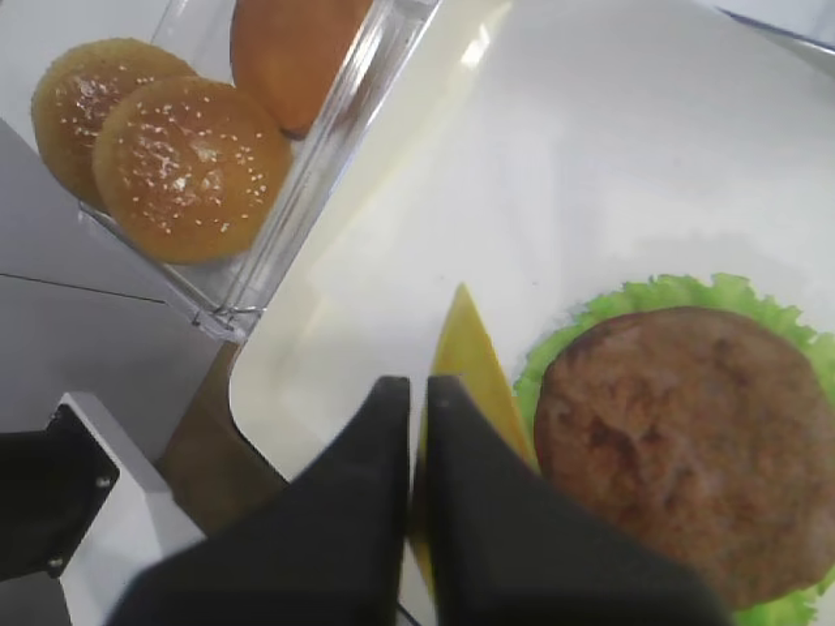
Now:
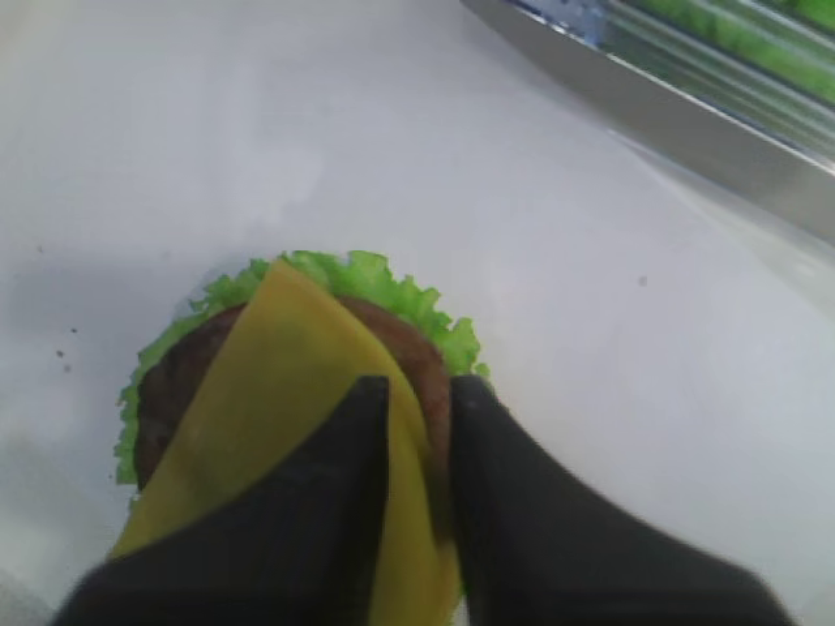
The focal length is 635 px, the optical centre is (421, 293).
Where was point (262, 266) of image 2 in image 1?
[635, 287]
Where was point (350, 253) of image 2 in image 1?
[713, 276]
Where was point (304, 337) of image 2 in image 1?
[691, 338]
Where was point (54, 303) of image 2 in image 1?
[449, 319]
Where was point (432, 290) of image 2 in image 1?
[793, 307]
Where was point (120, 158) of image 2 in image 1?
[501, 210]
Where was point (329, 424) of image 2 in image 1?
on the gripper
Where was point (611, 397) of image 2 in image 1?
out of view
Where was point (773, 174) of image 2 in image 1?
out of view
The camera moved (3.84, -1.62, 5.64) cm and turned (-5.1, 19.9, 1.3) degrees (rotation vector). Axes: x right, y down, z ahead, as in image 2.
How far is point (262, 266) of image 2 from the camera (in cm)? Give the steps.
Same point in image 1: (635, 287)
Lens distortion: small
Corrected for the turn = (635, 287) rotated by (5.1, -19.9, -1.3) degrees = (406, 229)
Shift in x = 406 − 262 = 144 px
Pixels from centre = 406 − 421 = -15 px
Depth = (focal length × move right − pixels from centre × move ahead) ÷ shift = (635 × 3.84 − (-15) × 5.64) ÷ 144 = (2438.4 − (-84.6)) ÷ 144 = 2523 ÷ 144 = 17.5 cm
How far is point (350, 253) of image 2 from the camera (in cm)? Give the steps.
Same point in image 1: (713, 276)
Lens distortion: small
Corrected for the turn = (713, 276) rotated by (5.1, -19.9, -1.3) degrees = (474, 219)
Shift in x = 474 − 350 = 124 px
Pixels from centre = 474 − 421 = 53 px
Depth = (focal length × move right − pixels from centre × move ahead) ÷ shift = (635 × 3.84 − 53 × 5.64) ÷ 124 = (2438.4 − 298.92) ÷ 124 = 2139.48 ÷ 124 = 17.3 cm
